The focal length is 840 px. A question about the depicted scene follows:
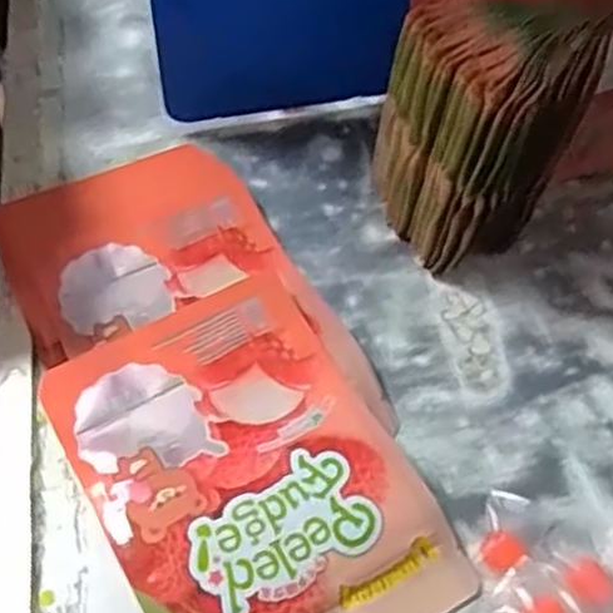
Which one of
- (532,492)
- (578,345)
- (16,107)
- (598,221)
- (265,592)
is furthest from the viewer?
(16,107)

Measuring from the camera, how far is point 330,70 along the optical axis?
64.4 cm

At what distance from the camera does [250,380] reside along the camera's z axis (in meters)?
0.489

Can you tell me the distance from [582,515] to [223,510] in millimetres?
192

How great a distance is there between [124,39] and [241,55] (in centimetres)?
15.5

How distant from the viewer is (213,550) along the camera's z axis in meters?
0.418

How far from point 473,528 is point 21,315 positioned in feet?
0.991

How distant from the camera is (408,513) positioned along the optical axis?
441mm

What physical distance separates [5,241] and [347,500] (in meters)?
0.293

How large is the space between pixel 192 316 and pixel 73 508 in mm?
129

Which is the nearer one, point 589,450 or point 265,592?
point 265,592

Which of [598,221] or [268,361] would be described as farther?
[598,221]

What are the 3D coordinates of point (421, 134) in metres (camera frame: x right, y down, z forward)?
(0.067, -0.101, 0.502)

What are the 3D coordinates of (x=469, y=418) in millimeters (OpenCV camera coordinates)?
(94, 65, 501)

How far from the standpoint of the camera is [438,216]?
52.9cm

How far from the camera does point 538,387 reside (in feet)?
1.691

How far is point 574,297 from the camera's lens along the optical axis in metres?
0.554

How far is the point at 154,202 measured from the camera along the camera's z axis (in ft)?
1.893

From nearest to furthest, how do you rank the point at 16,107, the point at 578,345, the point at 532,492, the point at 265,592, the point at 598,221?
the point at 265,592 < the point at 532,492 < the point at 578,345 < the point at 598,221 < the point at 16,107

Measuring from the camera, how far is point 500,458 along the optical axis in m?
0.487

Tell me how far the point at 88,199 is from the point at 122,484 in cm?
22.7

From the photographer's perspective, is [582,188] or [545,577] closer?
[545,577]

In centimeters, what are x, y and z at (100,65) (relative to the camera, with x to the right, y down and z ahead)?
(-17.2, -20.1, 69.0)
